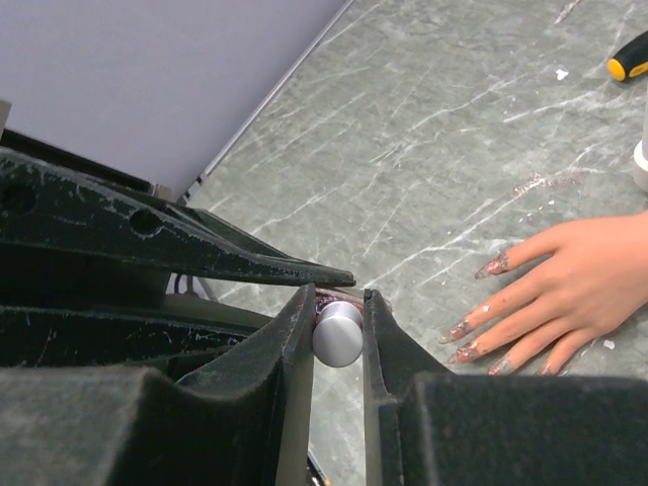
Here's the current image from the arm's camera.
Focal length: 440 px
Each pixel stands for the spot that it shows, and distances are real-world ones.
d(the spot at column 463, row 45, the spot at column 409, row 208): 20.4 centimeters.
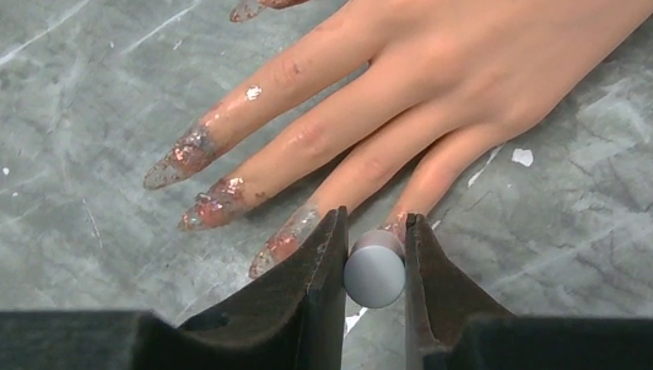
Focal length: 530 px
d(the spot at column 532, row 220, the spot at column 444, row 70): 6.4 centimeters.
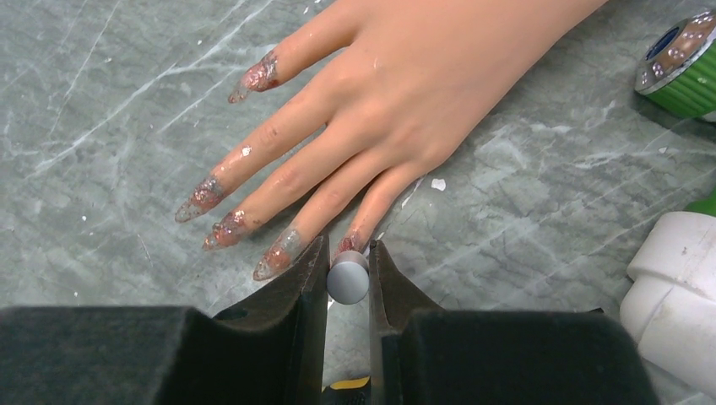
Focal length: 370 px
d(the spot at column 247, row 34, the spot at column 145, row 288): 15.8 centimeters.
